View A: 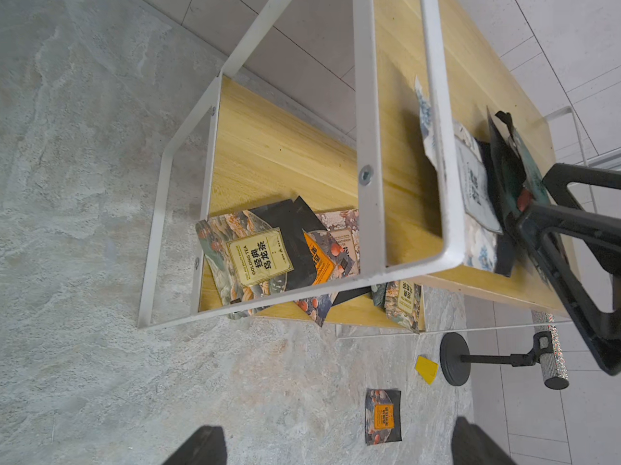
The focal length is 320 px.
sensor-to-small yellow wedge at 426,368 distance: 61 cm
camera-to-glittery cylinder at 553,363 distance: 52 cm
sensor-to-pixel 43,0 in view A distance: 38 cm
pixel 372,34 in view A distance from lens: 14 cm
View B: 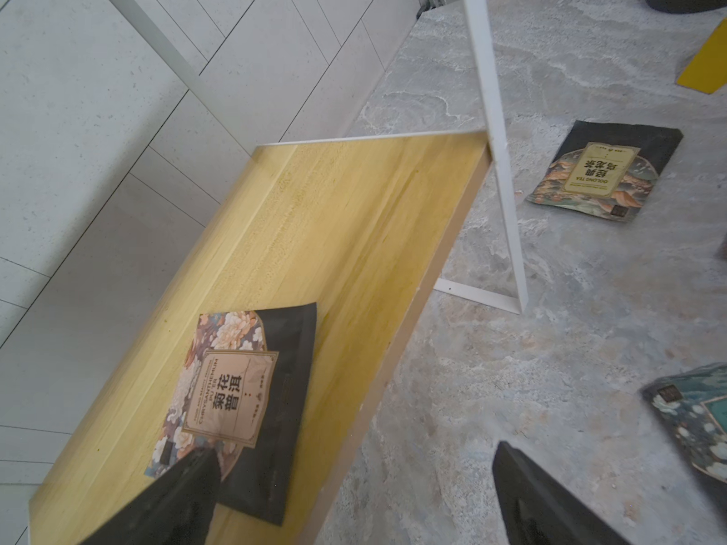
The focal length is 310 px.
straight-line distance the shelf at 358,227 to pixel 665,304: 22 cm
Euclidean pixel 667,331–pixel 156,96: 51 cm
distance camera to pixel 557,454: 20 cm
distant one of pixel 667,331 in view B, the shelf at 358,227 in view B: pixel 667,331 in view B
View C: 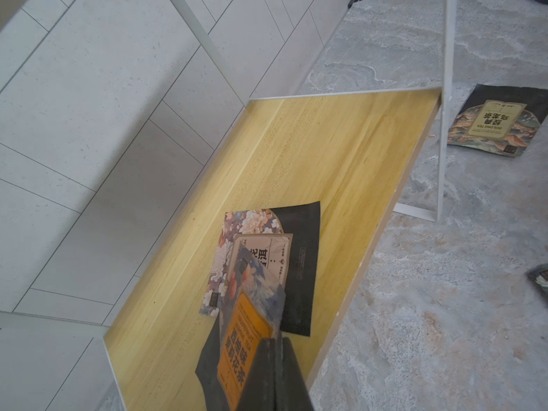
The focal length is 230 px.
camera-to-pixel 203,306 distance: 17 cm
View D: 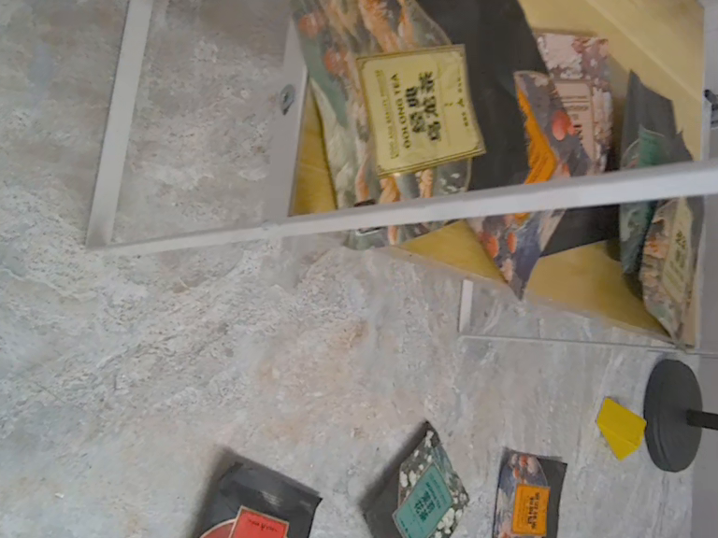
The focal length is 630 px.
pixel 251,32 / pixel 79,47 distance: 10 cm
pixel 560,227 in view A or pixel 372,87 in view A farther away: pixel 560,227 in view A
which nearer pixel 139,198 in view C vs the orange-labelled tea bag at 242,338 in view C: the orange-labelled tea bag at 242,338 in view C
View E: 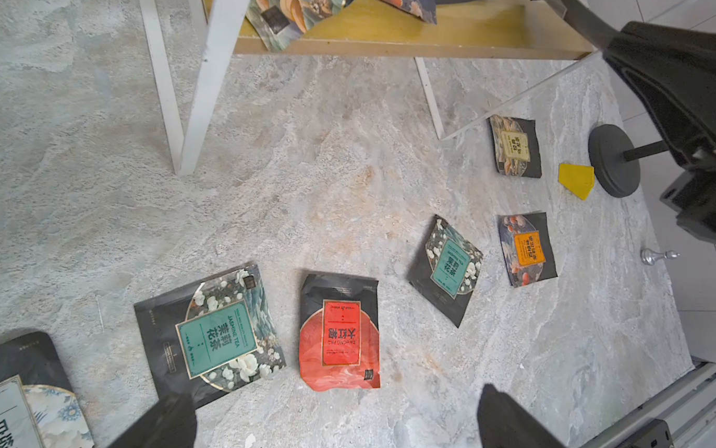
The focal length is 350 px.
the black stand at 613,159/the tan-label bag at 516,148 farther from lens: the black stand
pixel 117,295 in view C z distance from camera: 43 cm
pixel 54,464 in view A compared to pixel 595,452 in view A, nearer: pixel 54,464 in view A
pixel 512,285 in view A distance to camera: 17 cm
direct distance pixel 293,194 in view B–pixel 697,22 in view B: 39 cm
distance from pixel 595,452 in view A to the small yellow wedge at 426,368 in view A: 36 cm
